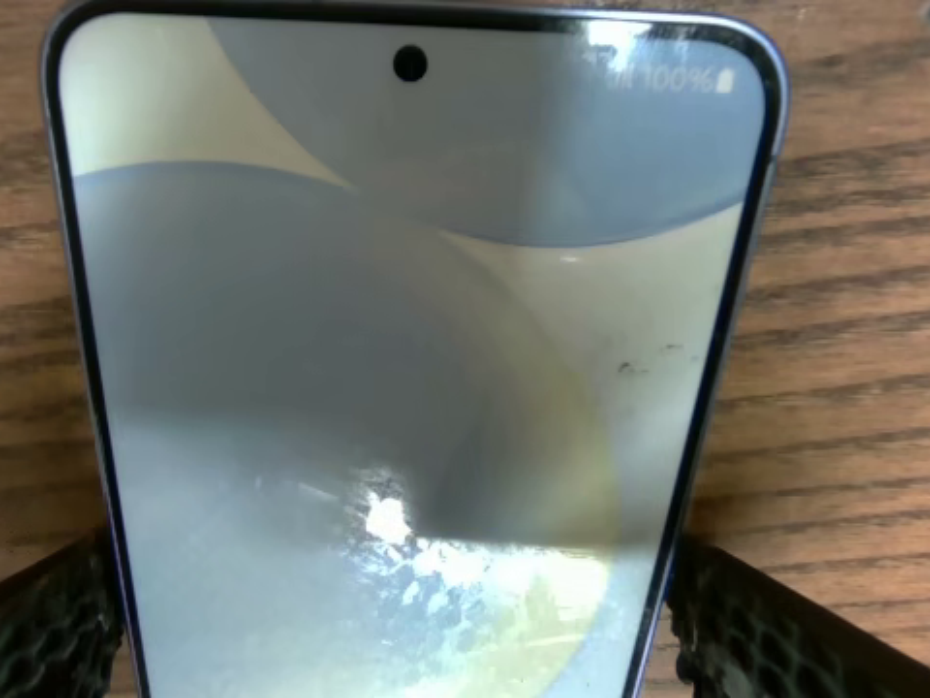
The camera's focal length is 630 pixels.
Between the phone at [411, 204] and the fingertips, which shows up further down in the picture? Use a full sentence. In the picture, the fingertips appear further down.
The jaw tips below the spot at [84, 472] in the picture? Yes.
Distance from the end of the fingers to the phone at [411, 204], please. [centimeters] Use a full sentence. The phone at [411, 204] lies roughly 5.6 centimeters from the fingertips.
